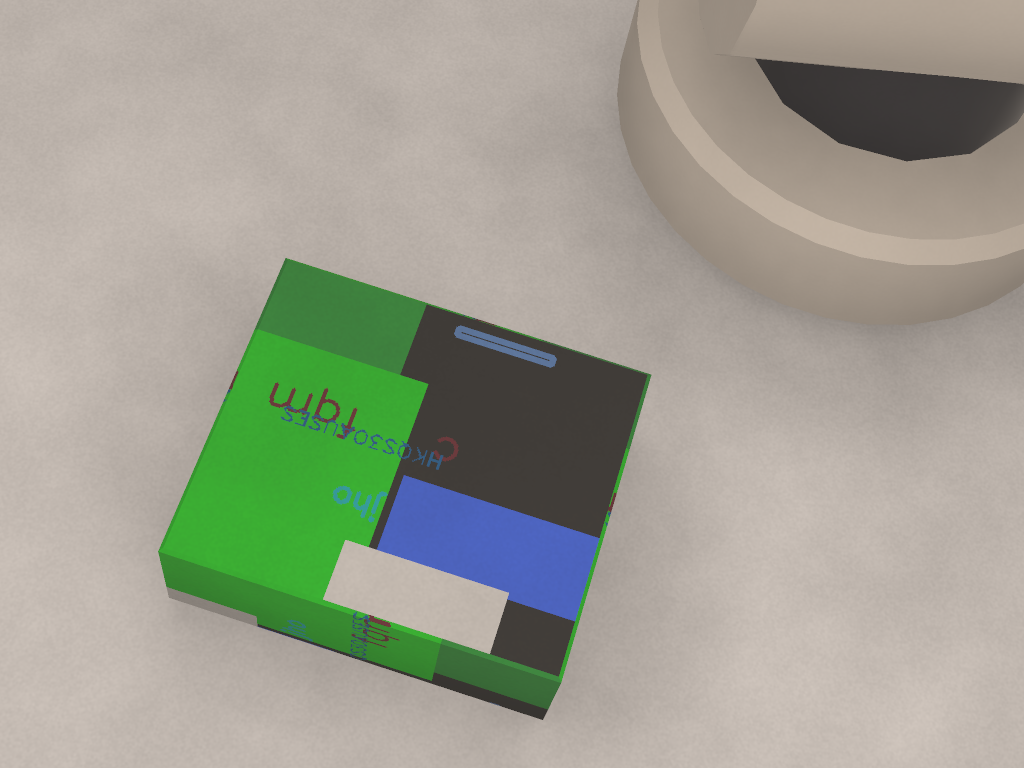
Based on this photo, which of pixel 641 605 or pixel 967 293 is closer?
pixel 641 605

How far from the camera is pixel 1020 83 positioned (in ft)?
1.093

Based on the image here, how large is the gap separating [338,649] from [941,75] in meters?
0.169

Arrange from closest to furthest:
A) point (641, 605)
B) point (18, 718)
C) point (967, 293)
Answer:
point (18, 718), point (641, 605), point (967, 293)

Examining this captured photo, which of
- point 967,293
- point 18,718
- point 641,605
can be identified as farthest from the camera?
point 967,293

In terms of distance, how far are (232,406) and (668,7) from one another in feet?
0.450

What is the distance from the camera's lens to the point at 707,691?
0.332 m

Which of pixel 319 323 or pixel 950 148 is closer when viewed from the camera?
pixel 319 323

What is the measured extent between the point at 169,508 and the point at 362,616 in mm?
58

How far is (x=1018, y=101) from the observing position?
34.9 cm

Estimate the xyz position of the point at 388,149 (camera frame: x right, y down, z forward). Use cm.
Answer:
(-2.9, -5.6, 38.3)

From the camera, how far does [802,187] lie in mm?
348

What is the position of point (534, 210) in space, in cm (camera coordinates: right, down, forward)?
(0.5, -4.1, 38.0)

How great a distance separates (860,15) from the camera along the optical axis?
29.6 cm

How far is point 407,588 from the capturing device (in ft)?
1.000

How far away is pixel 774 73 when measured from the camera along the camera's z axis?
14.06 inches

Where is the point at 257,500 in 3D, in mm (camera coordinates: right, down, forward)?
(-49, 22, 309)

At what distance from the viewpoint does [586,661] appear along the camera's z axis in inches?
13.06

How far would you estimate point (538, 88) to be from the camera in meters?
0.396

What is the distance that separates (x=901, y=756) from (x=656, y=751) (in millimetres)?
51

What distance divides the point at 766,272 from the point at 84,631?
16.7 centimetres

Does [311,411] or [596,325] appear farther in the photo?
[596,325]

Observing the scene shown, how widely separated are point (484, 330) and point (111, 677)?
0.334 ft
